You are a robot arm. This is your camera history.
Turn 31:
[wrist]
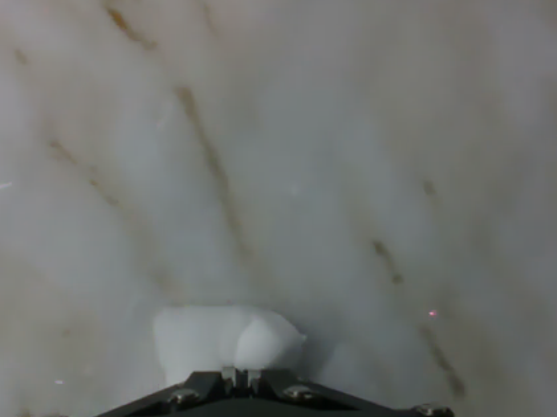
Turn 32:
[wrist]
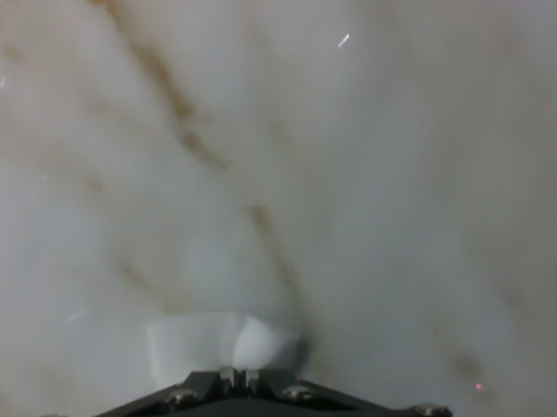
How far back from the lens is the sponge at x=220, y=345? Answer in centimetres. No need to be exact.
Estimated at 26 cm.
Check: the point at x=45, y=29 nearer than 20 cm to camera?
no
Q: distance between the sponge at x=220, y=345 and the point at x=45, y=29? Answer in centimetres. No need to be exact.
Best guess: 16 cm.
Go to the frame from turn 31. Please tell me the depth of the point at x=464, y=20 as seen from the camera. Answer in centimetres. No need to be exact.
27 cm.
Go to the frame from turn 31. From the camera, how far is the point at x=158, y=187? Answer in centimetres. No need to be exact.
Estimated at 27 cm.
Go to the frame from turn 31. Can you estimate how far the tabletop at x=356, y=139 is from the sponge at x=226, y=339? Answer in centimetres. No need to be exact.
They're about 10 cm apart.
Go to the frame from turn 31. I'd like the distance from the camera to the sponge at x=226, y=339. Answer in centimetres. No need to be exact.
Its depth is about 25 cm.
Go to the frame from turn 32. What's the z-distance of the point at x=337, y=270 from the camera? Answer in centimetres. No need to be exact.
About 27 cm.
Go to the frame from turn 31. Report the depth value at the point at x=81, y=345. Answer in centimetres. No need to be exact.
Approximately 27 cm.
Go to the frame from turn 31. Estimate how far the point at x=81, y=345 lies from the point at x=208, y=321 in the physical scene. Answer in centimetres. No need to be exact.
I'd say 7 cm.
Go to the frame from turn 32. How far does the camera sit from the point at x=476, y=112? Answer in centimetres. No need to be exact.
Roughly 27 cm from the viewpoint.
